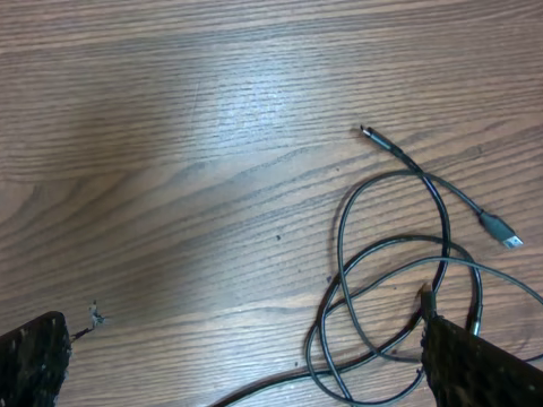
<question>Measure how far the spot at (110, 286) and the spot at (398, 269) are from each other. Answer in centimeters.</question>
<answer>23.7 centimeters</answer>
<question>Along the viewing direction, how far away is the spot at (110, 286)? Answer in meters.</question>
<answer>0.274 meters</answer>
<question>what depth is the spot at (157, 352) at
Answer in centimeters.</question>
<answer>29.0 centimeters</answer>
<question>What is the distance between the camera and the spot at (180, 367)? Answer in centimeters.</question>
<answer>29.6 centimeters</answer>
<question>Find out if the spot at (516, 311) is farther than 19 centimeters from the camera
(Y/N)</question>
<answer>Y</answer>
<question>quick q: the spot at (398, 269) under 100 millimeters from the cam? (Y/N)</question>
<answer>N</answer>
